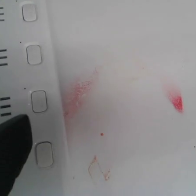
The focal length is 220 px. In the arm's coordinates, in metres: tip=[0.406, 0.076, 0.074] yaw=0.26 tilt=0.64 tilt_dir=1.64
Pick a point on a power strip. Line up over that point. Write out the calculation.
Power strip: pixel (8, 73)
Going straight down, the gripper lands at: (103, 142)
Error right in the picture ≈ -0.083 m
Error up in the picture ≈ 0.054 m
Picture right, in the arm's axes = (cos(yaw), sin(yaw)) = (cos(0.26), sin(0.26)) = (0.966, 0.257)
Picture up, in the arm's axes = (-sin(yaw), cos(yaw)) = (-0.257, 0.966)
Move = error right × picture right + error up × picture up = -0.083 × (0.966, 0.257) + 0.054 × (-0.257, 0.966) = (-0.094, 0.031) m
Target = tip + move = (0.406, 0.076) + (-0.094, 0.031) = (0.312, 0.107) m
Distance to move = √((-0.094)² + 0.031²) = 0.099 m
Lined up already (within 0.02 m)? 0.099 ≥ 0.02, so no
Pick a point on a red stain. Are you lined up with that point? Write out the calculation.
Red stain: pixel (176, 101)
Going straight down, the gripper lands at: (103, 142)
Error right in the picture ≈ 0.077 m
Error up in the picture ≈ 0.043 m
Picture right, in the arm's axes = (cos(yaw), sin(yaw)) = (cos(0.26), sin(0.26)) = (0.966, 0.257)
Picture up, in the arm's axes = (-sin(yaw), cos(yaw)) = (-0.257, 0.966)
Move = error right × picture right + error up × picture up = 0.077 × (0.966, 0.257) + 0.043 × (-0.257, 0.966) = (0.063, 0.061) m
Target = tip + move = (0.406, 0.076) + (0.063, 0.061) = (0.469, 0.137) m
Distance to move = √(0.063² + 0.061²) = 0.088 m
Lined up (within 0.02 m)? 0.088 ≥ 0.02, so no
